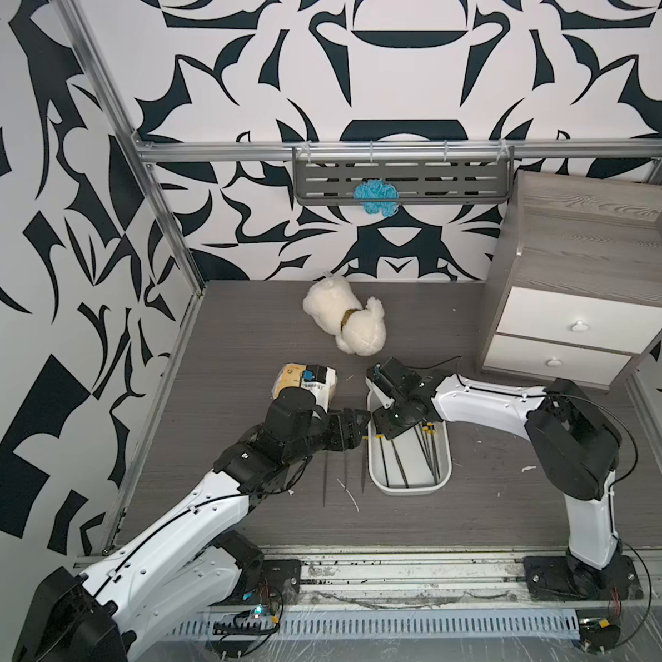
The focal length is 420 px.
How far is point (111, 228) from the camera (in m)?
0.889
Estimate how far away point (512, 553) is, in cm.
79.8
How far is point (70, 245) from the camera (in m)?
0.765
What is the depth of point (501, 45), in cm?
80.1
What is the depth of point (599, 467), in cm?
51.4
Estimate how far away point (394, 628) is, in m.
0.713
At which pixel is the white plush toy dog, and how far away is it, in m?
(359, 329), 1.017 m
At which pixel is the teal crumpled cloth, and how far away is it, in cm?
(379, 189), 92.0 cm
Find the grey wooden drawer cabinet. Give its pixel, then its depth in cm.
(584, 272), 81.1 cm
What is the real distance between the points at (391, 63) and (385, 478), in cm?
83.1
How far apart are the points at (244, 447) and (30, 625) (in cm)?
26.7
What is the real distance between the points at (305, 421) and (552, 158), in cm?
82.0
